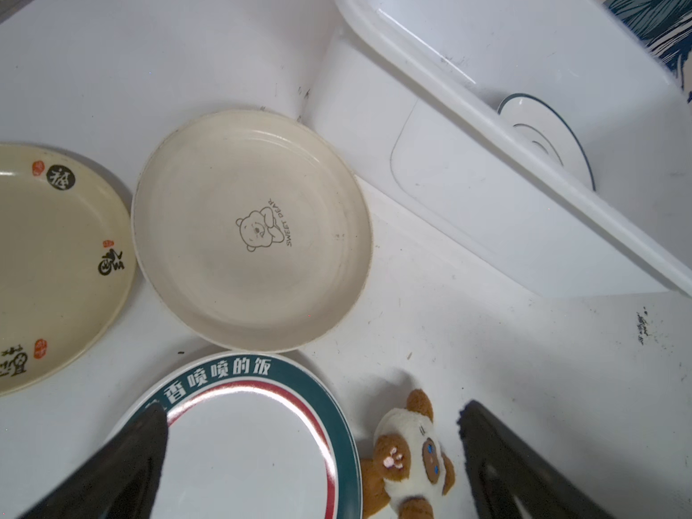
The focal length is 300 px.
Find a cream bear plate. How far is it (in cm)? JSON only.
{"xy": [253, 223], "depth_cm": 26.7}
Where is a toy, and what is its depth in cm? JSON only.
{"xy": [408, 477], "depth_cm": 21.2}
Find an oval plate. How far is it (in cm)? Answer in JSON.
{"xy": [11, 265], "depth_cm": 19.6}
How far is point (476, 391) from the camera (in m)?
0.31
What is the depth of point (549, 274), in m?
0.33
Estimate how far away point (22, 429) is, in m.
0.18
